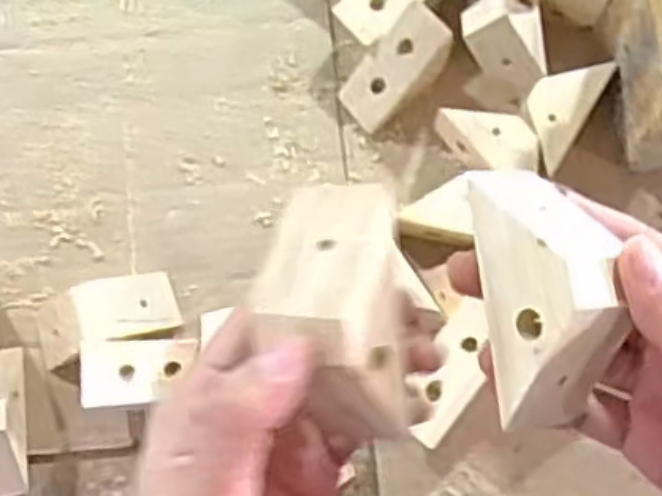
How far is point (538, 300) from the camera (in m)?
0.27
